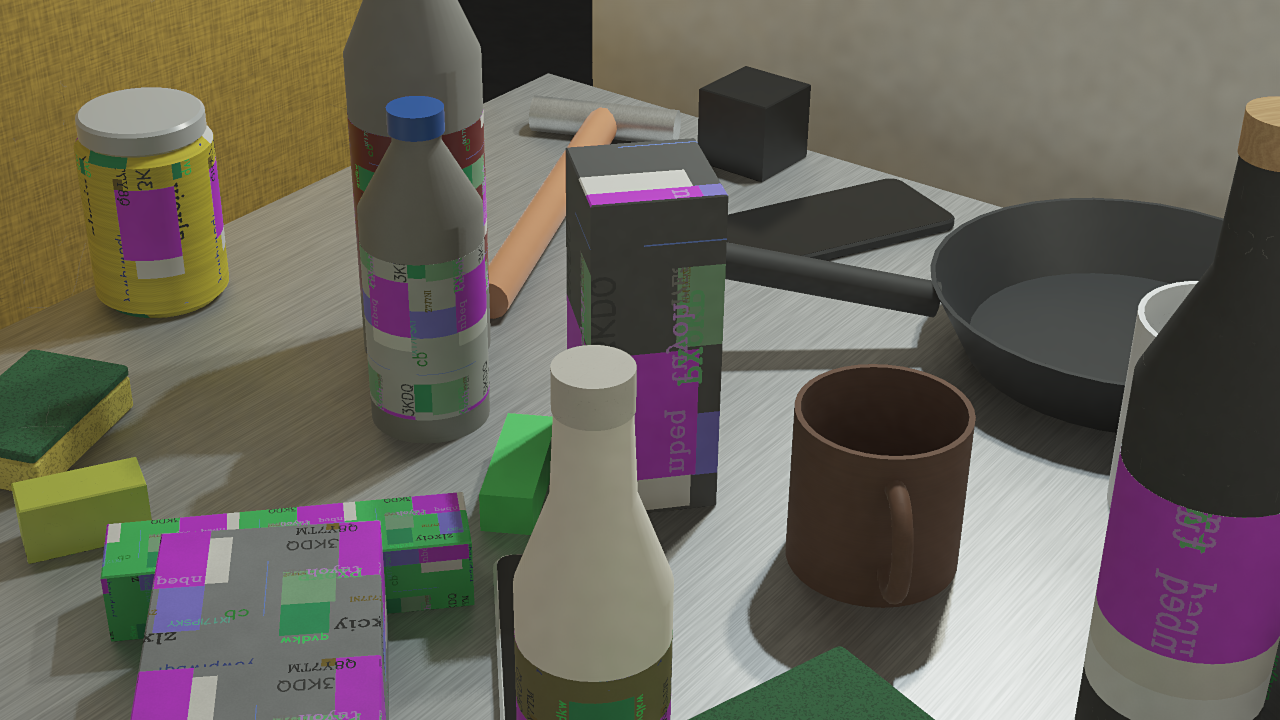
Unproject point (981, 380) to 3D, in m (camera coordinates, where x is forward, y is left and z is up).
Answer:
(1.087, -0.200, -0.012)

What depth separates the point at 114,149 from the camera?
1.08m

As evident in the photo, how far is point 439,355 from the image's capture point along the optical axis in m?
0.99

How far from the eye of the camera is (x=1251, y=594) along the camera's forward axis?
730 millimetres

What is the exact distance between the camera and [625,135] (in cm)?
136.9

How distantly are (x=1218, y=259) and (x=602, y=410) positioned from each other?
24.4cm

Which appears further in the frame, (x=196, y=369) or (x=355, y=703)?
(x=196, y=369)

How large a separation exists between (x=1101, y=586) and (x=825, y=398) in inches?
7.84

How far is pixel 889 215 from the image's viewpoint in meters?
1.26

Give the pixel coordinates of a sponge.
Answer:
[56,412]

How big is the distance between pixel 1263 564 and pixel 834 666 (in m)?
0.19

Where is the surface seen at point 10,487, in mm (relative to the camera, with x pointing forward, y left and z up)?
(973, 331, -67)

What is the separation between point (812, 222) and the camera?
1.25m

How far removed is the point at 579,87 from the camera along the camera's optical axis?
57.89 inches

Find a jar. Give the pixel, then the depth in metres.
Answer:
(151, 201), 1.095 metres

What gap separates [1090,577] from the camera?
3.031 feet

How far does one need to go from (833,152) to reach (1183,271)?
13.66 inches

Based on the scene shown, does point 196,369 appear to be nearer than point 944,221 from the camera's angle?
Yes

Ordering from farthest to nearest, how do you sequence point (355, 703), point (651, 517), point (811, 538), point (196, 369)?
point (196, 369)
point (651, 517)
point (811, 538)
point (355, 703)
